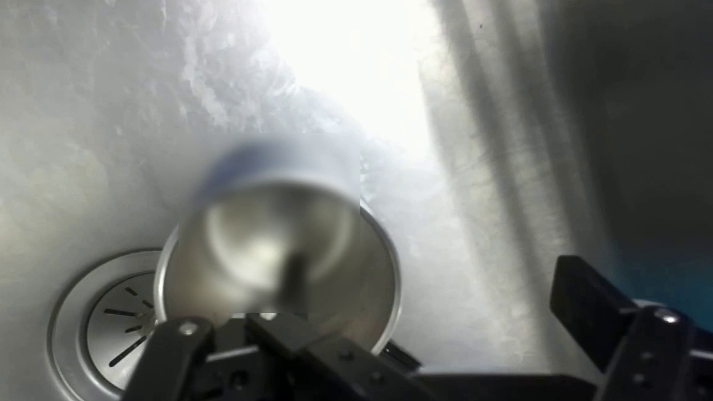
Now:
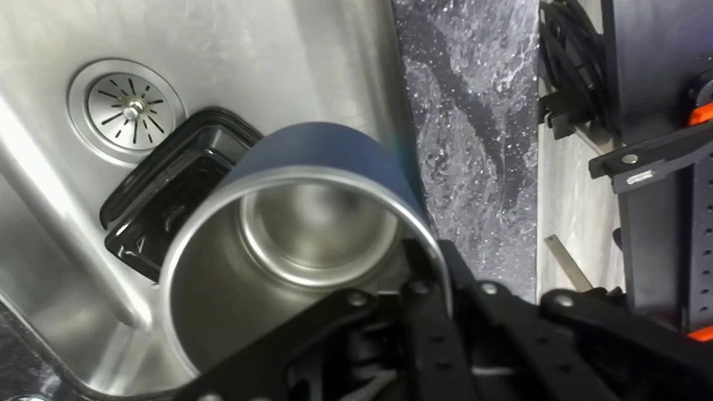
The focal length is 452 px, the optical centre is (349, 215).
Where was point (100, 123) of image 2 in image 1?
[106, 366]
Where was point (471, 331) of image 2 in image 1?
on the gripper
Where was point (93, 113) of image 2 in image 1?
[96, 353]
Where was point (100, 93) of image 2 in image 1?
[107, 314]
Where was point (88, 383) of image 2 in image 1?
out of view
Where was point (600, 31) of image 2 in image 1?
out of view
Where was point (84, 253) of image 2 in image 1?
out of view
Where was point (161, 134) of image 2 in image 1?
hidden
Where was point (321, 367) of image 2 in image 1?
on the gripper
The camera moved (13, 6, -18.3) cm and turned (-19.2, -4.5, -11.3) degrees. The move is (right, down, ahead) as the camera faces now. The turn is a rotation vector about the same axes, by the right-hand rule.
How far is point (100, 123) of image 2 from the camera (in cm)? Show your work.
In image 1: (106, 366)
Lens distortion: small
With the camera's turn undone = (106, 366) rotated by (19.2, 4.5, 11.3) degrees = (149, 165)
Parallax in x = 149 - 100 = 49 px
Pixels from centre = 149 - 349 = -200 px
Depth = (focal length · move right - pixels from centre · move ahead) / parallax = (452 · 13 - (-200) · (-18.3)) / 49 = (5876 - 3660) / 49 = 2216 / 49 = 45.2 cm
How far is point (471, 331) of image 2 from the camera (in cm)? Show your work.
In image 1: it moves with the camera, so can't triangulate
Depth by eye ≈ 12.9 cm
